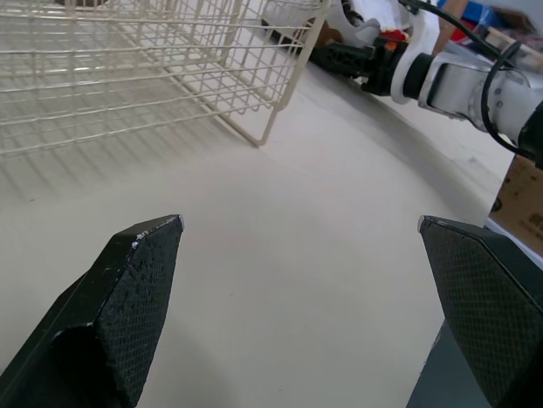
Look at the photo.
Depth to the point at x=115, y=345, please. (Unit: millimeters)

61 millimeters

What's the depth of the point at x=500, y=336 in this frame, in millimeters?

66 millimeters

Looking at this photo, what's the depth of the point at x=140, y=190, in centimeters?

18.8 centimeters

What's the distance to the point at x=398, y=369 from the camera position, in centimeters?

16.8 centimeters

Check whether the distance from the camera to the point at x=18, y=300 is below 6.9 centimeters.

No

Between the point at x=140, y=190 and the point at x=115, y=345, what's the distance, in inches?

5.4 inches

